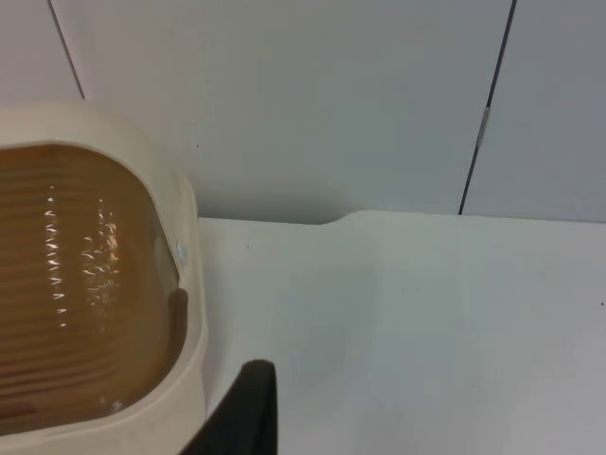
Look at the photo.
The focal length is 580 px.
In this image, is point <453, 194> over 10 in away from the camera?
Yes

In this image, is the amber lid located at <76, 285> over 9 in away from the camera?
Yes

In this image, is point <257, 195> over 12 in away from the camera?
Yes

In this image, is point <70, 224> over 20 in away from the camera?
No

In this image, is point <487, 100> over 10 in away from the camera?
Yes

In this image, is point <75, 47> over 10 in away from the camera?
Yes

